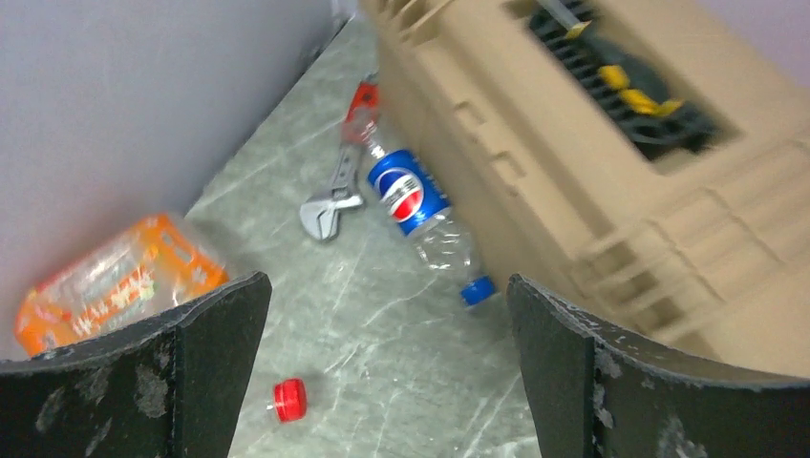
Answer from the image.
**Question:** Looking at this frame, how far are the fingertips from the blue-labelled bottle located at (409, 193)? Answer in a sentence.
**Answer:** I estimate 26.3 centimetres.

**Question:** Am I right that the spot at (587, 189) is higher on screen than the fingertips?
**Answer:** Yes.

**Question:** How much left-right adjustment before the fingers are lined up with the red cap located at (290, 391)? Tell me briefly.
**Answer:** 8.4 centimetres left, roughly.

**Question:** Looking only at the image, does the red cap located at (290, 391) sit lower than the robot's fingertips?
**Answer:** Yes.

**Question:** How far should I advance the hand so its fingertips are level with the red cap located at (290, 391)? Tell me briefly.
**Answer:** Approximately 2.6 centimetres.

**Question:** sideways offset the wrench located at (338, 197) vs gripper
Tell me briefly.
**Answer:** Looks like 6.7 centimetres left.

